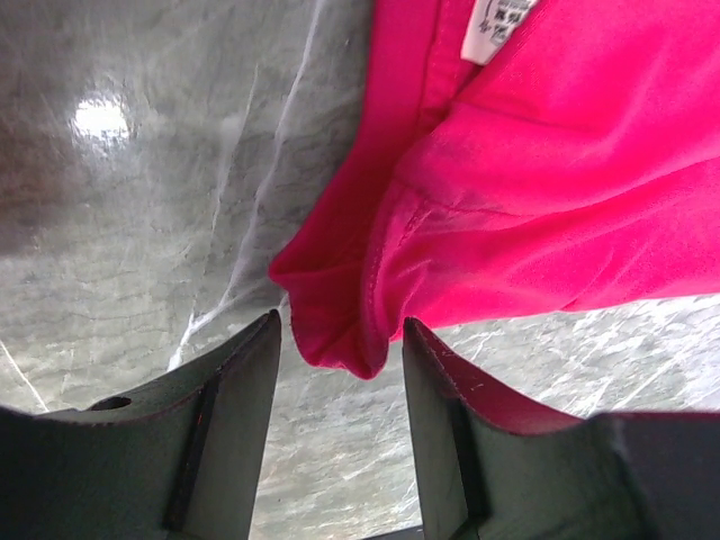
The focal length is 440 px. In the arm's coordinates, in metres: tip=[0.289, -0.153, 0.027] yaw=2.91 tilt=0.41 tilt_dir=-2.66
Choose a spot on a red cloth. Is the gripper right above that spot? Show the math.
Red cloth: pixel (541, 180)
Going straight down, the gripper lands at: (340, 322)
Offset right in the picture ≈ 0.063 m
Offset up in the picture ≈ 0.047 m
Picture right, in the arm's axes = (cos(yaw), sin(yaw)) = (cos(2.91), sin(2.91)) = (-0.973, 0.230)
Picture up, in the arm's axes = (-sin(yaw), cos(yaw)) = (-0.230, -0.973)
Move = offset right × picture right + offset up × picture up = 0.063 × (-0.973, 0.230) + 0.047 × (-0.230, -0.973) = (-0.072, -0.031) m
Target = tip + move = (0.289, -0.153) + (-0.072, -0.031) = (0.217, -0.184) m
Length of the move = √((-0.072)² + (-0.031)²) = 0.078 m
Lined up (within 0.02 m)? 0.078 ≥ 0.02, so no
